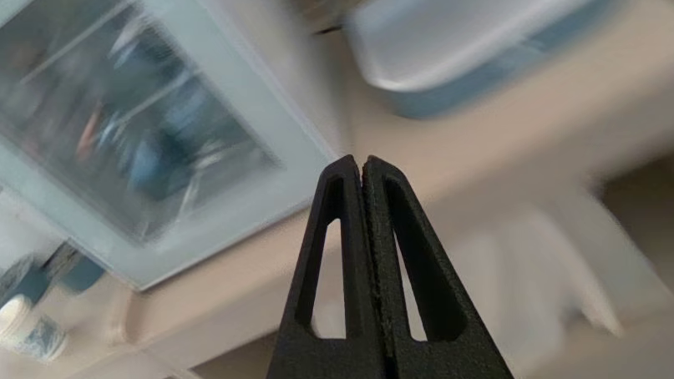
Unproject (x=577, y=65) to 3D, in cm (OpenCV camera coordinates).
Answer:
(27.8, -14.4, 64.7)

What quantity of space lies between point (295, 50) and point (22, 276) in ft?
2.331

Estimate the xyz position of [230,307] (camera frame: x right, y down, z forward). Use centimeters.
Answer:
(-14.2, 15.7, 72.2)

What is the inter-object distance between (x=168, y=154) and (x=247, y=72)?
28.1cm

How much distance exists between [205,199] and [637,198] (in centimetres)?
79.3

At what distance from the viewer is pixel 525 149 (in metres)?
0.619

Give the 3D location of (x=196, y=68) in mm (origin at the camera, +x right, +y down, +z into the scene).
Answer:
(-155, -133, 601)

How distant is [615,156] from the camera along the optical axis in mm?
649

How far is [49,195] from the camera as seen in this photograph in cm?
69.1

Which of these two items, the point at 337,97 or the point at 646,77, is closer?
the point at 646,77

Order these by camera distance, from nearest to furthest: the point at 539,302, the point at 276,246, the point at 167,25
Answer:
the point at 167,25 < the point at 276,246 < the point at 539,302

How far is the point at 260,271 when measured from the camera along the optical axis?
716 millimetres

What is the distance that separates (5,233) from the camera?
1.047m

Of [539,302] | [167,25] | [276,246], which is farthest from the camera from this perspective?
[539,302]

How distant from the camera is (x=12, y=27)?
1.859 feet

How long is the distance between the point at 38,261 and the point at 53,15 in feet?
2.262

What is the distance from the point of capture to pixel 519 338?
0.929m

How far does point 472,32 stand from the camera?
32.13 inches

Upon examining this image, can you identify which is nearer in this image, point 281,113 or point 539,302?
point 281,113

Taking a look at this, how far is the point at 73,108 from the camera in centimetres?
67.5

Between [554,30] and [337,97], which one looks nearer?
[554,30]

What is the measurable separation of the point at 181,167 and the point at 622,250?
2.397 ft

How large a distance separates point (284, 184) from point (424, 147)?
0.186 meters
